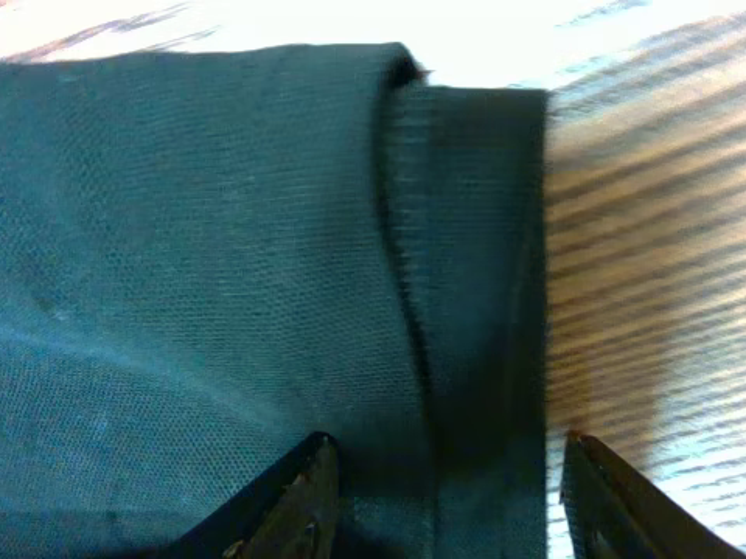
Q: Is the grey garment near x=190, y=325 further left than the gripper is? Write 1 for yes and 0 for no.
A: 1
